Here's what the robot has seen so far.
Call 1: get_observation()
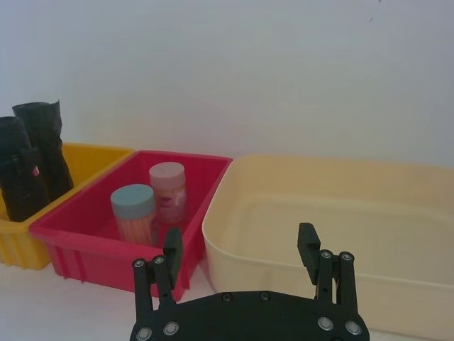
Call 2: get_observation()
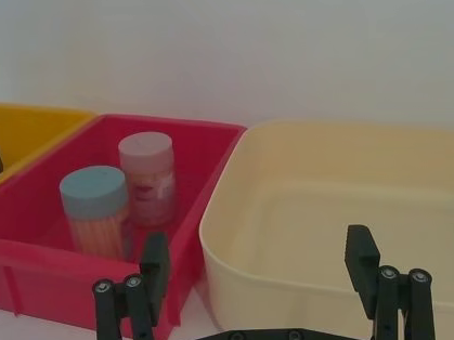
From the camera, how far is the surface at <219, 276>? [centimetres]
About 25.9 centimeters
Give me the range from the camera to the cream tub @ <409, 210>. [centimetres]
About 43.0 centimeters
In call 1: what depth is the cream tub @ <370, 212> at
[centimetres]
About 43.0 centimeters
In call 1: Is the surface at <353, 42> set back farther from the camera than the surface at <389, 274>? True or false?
True
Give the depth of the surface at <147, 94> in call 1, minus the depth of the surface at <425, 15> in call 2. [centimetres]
13.3 centimeters
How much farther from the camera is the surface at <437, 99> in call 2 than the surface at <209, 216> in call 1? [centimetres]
14.0 centimeters
